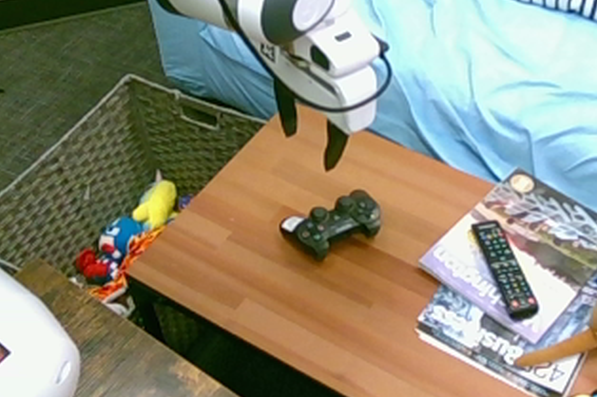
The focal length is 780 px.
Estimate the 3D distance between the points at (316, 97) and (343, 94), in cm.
7.0
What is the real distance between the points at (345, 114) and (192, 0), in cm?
21.9
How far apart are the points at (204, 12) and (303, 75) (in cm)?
18.2
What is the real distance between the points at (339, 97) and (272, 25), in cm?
16.2
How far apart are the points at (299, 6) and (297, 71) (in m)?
0.188
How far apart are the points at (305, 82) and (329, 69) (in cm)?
9.0
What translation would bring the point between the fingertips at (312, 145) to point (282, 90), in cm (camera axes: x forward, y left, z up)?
-2.4, 3.9, 7.1
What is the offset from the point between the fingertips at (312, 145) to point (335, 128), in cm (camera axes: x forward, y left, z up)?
-9.1, -2.9, 1.7
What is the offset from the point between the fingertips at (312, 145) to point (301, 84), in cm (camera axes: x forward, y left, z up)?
-8.6, 1.2, 7.1
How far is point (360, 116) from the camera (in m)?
0.888
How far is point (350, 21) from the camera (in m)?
0.871
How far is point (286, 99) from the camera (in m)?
1.007
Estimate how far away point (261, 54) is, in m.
0.991
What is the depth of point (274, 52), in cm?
96.1
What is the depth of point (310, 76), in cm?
91.7
